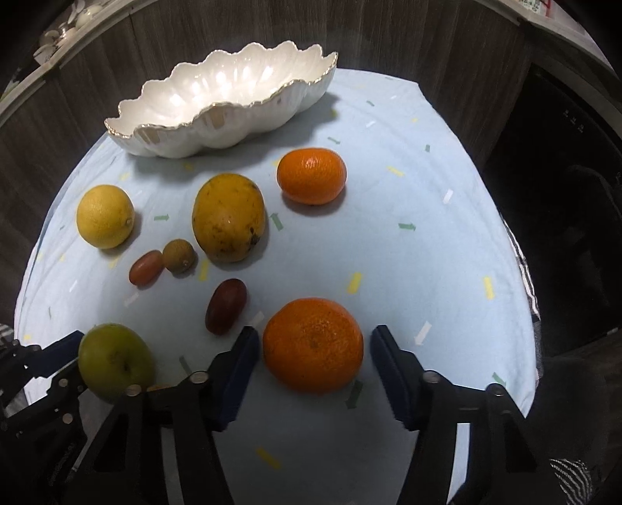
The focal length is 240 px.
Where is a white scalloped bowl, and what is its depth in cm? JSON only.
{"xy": [228, 97], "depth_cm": 26.4}
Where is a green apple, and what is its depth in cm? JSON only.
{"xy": [126, 358], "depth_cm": 8.8}
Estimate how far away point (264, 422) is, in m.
0.103
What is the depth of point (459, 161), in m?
0.185
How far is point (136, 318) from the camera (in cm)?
12.8
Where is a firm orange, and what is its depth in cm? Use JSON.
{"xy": [311, 340], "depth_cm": 9.4}
